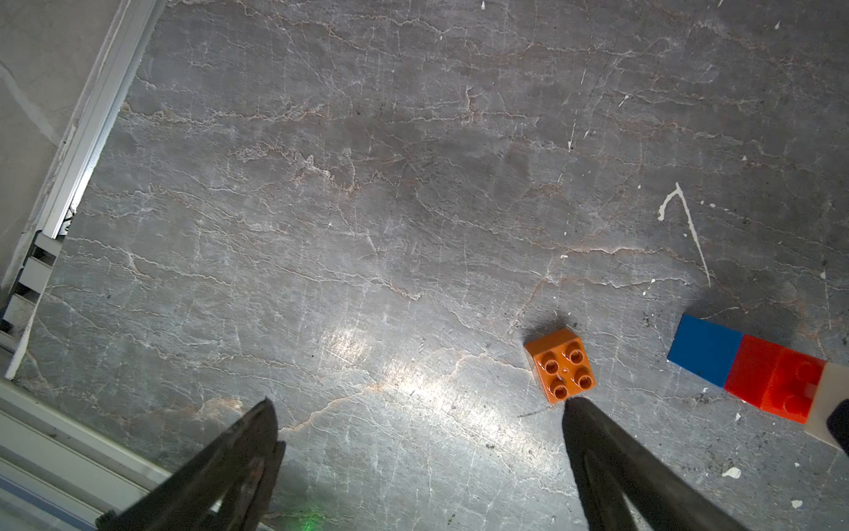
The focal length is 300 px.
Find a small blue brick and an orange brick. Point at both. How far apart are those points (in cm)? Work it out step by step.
Small blue brick: pixel (705, 344), depth ≈ 18.0 cm
Orange brick: pixel (558, 355), depth ≈ 18.5 cm
Gap in the image plane ≈ 8.7 cm
Depth gap = 18.5 - 18.0 = 0.5 cm
Distance = √(gap in the image plane² + depth gap²) = √(8.7² + 0.5²) = 8.7 cm
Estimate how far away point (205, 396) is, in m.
0.21
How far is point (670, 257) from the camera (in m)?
0.20
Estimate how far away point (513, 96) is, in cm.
19.3
